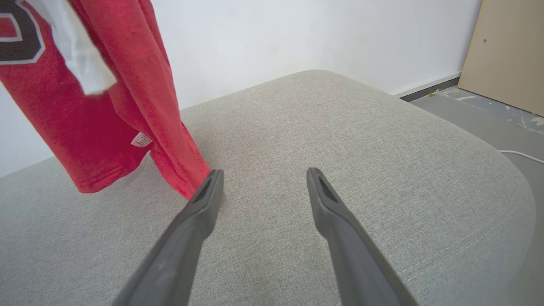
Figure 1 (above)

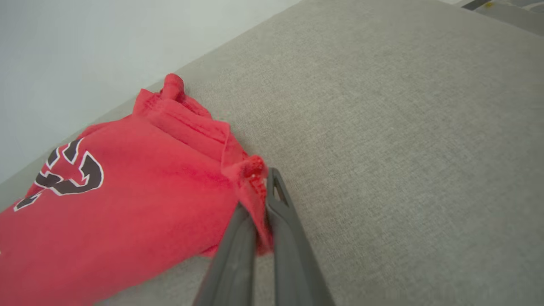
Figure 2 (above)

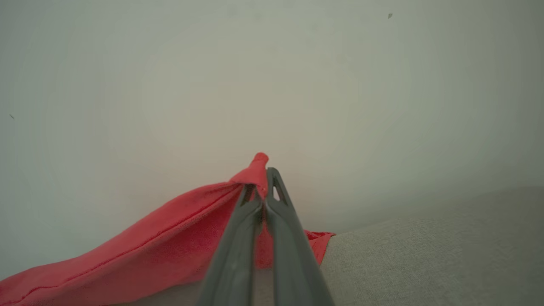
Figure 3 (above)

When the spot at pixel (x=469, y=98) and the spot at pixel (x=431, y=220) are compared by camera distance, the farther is the spot at pixel (x=469, y=98).
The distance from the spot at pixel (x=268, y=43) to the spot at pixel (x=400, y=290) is 31.3 cm.
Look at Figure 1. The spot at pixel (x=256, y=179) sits 25.0 cm from the camera.
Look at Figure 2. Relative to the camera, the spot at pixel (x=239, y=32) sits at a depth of 49.8 cm.
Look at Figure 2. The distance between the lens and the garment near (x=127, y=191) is 16.0 cm.
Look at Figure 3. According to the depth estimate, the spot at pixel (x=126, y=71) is 29.6 cm from the camera.
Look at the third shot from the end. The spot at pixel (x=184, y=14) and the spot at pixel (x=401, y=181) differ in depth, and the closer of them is the spot at pixel (x=401, y=181).
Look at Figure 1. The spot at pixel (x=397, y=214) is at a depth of 19.6 cm.
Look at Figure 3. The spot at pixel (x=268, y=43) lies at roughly 28.4 cm from the camera.
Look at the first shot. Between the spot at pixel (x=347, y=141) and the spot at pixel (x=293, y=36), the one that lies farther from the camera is the spot at pixel (x=293, y=36).
